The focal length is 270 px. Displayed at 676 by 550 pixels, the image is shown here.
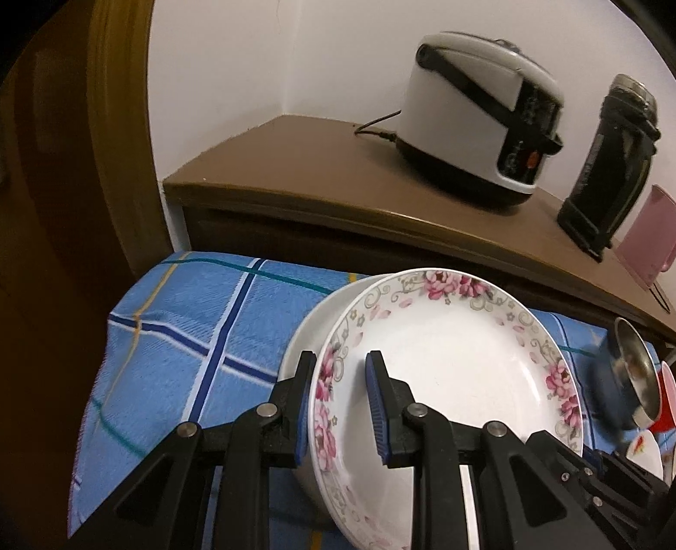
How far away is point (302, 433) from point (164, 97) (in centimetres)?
27.9

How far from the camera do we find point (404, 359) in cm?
14.2

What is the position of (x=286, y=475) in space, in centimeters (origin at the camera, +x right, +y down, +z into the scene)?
(-2.6, 10.0, 10.4)

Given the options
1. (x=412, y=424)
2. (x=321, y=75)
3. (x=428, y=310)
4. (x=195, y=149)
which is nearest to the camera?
(x=412, y=424)

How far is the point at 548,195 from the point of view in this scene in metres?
0.48

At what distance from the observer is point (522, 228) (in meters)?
0.26

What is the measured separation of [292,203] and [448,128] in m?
0.18

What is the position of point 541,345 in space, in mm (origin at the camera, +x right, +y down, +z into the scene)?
(141, 46, 139)

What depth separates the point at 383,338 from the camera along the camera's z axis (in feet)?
0.47

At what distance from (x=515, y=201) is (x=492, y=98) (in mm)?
136

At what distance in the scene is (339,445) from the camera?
103 mm

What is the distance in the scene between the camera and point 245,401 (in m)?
0.13

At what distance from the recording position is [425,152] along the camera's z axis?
265 millimetres

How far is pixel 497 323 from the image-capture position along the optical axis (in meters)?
0.16

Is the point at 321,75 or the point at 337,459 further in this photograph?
the point at 321,75

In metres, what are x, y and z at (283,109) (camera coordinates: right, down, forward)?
(-0.118, -0.361, 0.489)

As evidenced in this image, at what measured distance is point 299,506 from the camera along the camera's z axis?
0.09 metres

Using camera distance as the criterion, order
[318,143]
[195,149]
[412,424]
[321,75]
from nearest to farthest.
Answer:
1. [412,424]
2. [195,149]
3. [318,143]
4. [321,75]

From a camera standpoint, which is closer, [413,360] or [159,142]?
[413,360]

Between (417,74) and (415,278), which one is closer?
(415,278)

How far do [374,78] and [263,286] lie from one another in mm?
499

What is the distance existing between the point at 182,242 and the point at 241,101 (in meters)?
0.23

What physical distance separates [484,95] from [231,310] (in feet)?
0.94
